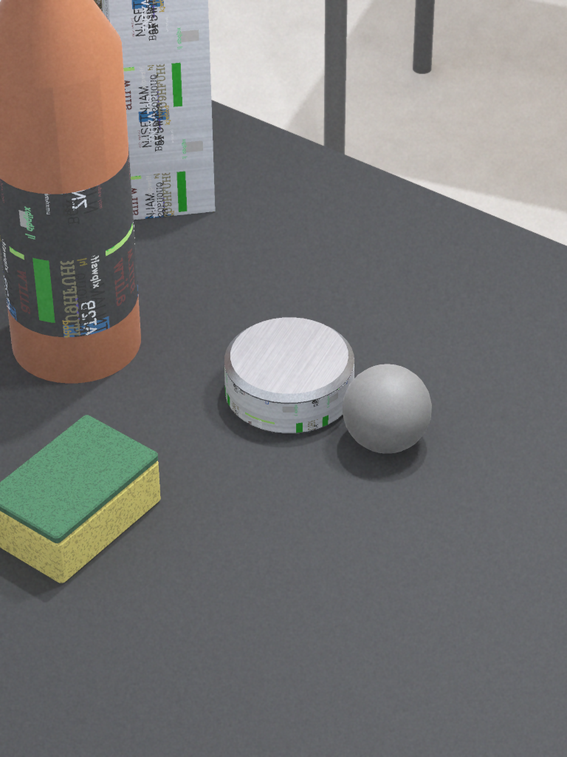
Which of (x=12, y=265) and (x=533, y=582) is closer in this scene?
(x=533, y=582)

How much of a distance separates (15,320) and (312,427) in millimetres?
211

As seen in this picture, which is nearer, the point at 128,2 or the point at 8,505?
the point at 8,505

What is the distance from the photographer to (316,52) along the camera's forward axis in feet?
10.171

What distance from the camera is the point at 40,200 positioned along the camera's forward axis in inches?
50.61

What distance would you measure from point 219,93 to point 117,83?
5.813 ft

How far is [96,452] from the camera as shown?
127.2 cm

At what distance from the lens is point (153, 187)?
1503 mm

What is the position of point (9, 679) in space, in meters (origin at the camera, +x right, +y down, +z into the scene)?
(-0.157, 0.172, 1.188)

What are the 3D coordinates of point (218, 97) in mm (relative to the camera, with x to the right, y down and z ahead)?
(-94, -407, 3010)

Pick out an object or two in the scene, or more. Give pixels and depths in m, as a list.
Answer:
- can (288, 375): 1.335 m

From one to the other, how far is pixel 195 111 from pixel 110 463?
31.7 centimetres

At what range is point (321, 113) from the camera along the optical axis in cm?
297.8

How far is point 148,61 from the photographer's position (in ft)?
4.704

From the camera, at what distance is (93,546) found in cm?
125.3

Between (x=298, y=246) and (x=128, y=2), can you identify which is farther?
(x=298, y=246)

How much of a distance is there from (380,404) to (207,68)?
30.0 cm

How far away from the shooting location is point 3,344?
4.640 feet
